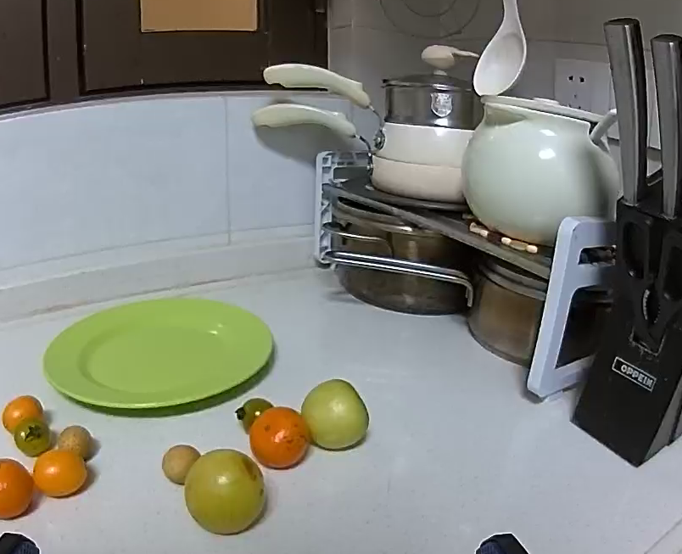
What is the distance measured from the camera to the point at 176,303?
1.835 feet

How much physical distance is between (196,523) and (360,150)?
58.6cm

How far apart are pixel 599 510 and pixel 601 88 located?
1.519ft

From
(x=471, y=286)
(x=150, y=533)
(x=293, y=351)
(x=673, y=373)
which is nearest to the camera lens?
(x=150, y=533)

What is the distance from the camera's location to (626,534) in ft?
0.97

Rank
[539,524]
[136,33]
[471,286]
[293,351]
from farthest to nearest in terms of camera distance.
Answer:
[136,33], [471,286], [293,351], [539,524]

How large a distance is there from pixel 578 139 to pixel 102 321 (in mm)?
497

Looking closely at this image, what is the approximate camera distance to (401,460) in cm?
36.0

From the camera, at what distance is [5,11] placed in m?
0.50

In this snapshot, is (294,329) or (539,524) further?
(294,329)

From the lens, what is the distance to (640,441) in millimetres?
361

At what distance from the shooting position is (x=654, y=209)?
332 millimetres

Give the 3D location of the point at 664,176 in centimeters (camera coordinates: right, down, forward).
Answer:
(22.7, -8.1, 31.2)

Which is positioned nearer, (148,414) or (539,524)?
(539,524)

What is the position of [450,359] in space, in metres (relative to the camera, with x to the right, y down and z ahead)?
(0.112, 0.080, 0.516)

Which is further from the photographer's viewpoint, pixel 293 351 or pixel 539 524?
pixel 293 351

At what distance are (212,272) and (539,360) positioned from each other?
1.413 feet

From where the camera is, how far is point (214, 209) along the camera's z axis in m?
0.67

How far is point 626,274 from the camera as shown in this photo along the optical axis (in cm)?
36.2

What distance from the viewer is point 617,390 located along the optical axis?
1.257 feet

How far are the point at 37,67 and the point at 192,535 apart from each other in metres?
0.59

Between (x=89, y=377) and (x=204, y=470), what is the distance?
0.683 ft

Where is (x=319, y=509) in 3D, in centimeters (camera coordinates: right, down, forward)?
(-1.1, 14.6, 30.7)
